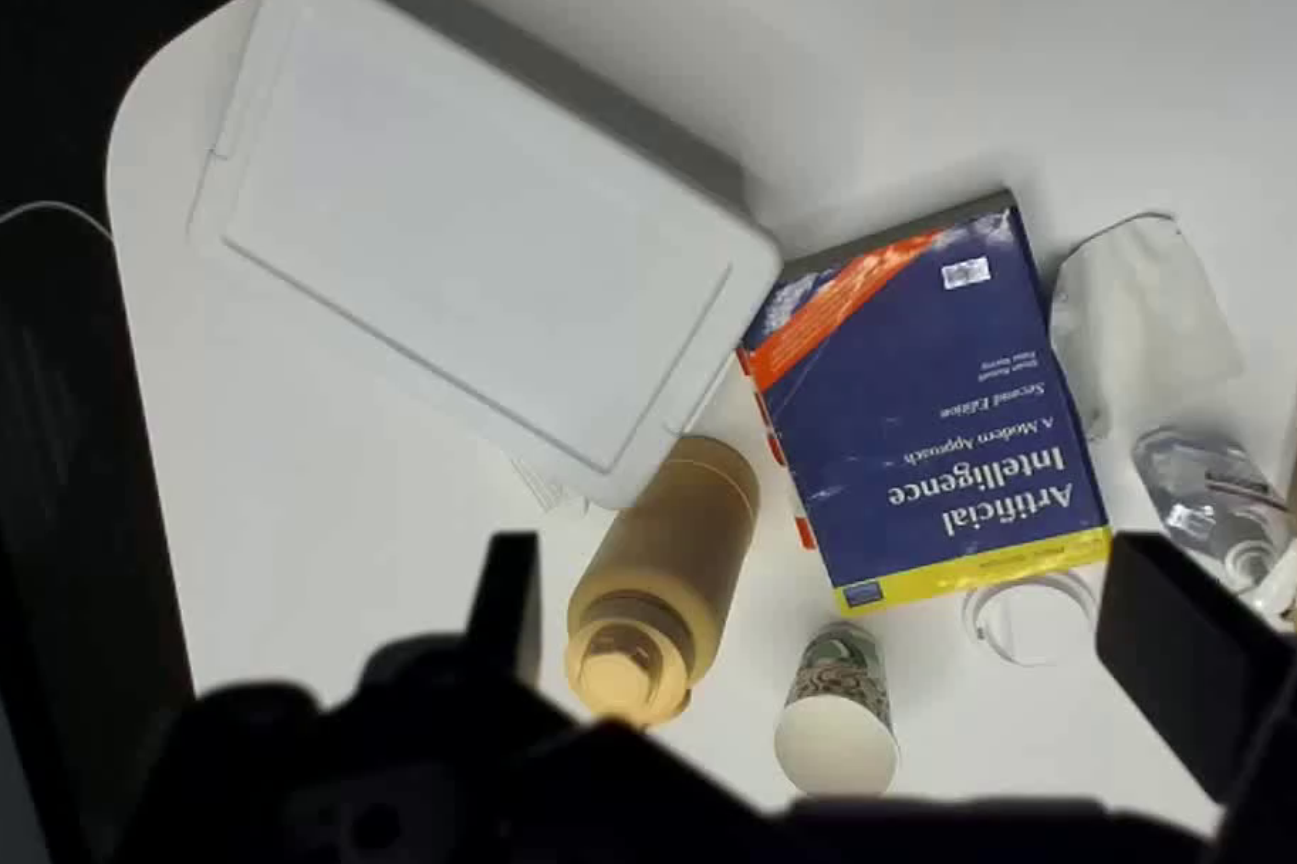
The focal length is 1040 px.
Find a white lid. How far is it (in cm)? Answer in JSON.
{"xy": [522, 270], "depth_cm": 61.3}
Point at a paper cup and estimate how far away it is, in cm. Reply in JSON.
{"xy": [837, 746], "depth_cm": 69.6}
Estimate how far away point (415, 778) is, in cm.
11.2
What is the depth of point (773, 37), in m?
0.642
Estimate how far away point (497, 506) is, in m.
0.821
